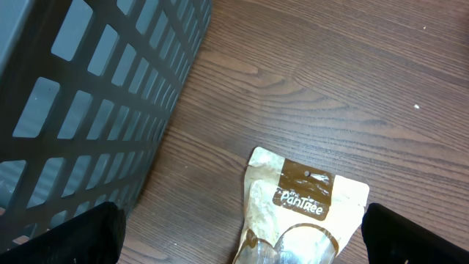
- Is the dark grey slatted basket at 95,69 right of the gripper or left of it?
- Left
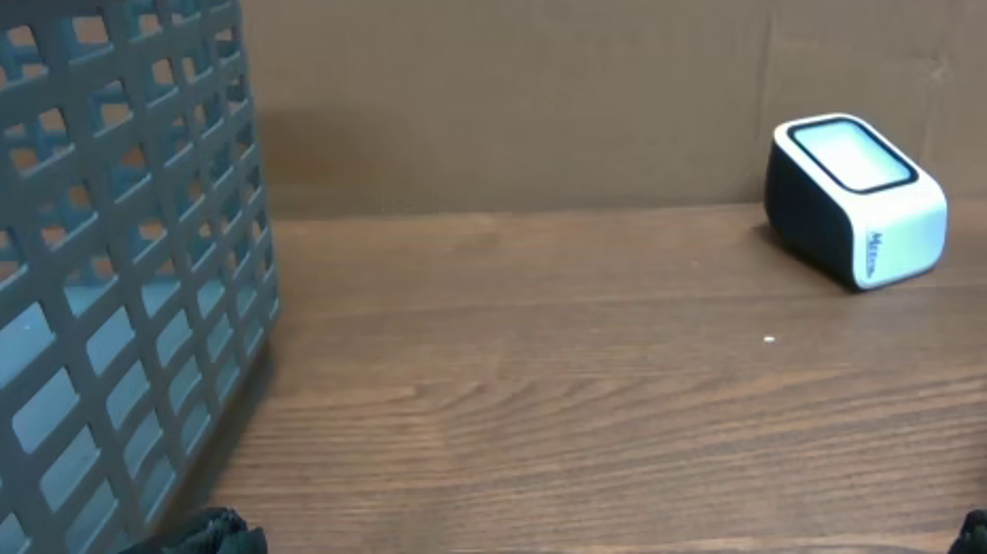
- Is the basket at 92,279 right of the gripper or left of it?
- Left
